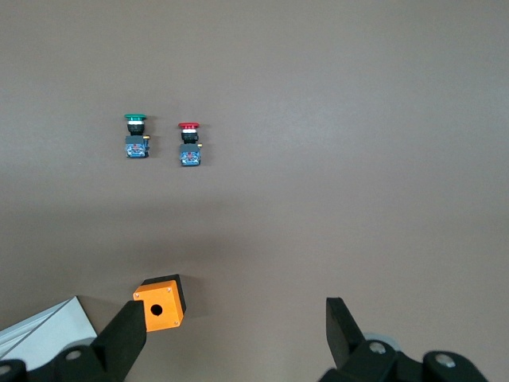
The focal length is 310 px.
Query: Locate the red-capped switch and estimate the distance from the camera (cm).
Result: (189, 143), 56.4 cm
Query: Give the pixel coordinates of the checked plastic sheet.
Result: This photo doesn't show any checked plastic sheet.
